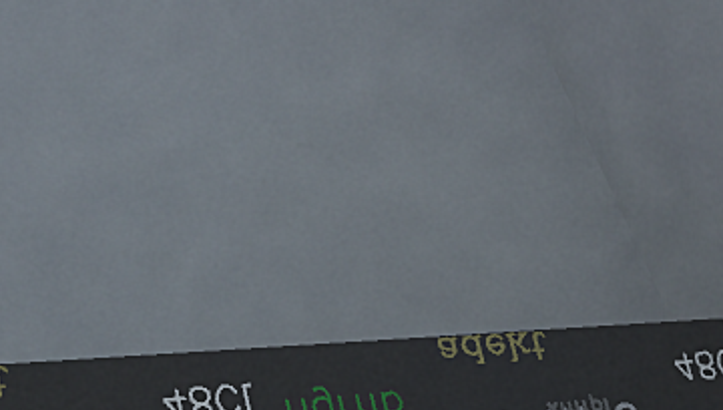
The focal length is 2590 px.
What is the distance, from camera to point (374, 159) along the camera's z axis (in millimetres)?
557

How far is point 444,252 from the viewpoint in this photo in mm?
545

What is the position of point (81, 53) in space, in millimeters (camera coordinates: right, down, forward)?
(-61, -33, 572)

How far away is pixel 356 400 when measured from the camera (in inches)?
15.77

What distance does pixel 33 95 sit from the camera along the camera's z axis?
566mm

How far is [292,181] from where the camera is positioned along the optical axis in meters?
0.554

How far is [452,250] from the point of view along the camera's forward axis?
545mm

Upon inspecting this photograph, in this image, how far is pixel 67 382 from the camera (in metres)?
0.383

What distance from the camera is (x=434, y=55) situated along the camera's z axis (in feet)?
1.877

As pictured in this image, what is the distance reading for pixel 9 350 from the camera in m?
0.531
